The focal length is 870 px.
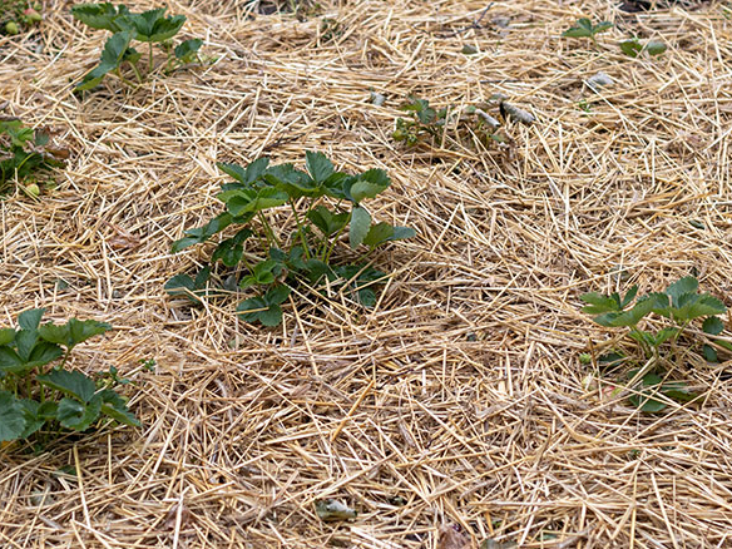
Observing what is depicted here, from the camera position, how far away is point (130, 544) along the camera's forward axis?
1.69m

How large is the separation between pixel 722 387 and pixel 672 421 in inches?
6.4

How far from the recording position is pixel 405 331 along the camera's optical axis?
7.08 ft

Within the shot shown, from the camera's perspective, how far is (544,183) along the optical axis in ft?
8.62

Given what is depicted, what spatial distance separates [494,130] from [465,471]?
1233 millimetres

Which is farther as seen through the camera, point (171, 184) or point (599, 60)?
point (599, 60)

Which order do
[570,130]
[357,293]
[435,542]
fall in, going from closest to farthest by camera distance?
[435,542]
[357,293]
[570,130]

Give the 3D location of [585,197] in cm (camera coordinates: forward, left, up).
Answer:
(259, -65, 23)

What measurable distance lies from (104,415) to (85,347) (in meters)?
0.23

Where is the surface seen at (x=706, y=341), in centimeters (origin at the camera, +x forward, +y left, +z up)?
(210, -81, -16)

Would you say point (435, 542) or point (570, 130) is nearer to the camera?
point (435, 542)

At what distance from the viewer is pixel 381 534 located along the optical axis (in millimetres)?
1730

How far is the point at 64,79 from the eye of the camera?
9.90 feet

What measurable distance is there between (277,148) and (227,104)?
303 mm

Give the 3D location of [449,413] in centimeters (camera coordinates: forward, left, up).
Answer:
(198, -19, -31)

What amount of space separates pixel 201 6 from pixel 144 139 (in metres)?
0.88

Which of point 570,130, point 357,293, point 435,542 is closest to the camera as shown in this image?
point 435,542

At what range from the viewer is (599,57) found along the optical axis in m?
3.10

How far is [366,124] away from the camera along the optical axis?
279 cm

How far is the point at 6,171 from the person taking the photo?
2.61 metres

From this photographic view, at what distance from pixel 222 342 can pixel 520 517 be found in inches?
32.4

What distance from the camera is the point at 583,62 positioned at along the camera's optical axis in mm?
3081

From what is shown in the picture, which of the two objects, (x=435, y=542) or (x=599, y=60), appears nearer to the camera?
(x=435, y=542)
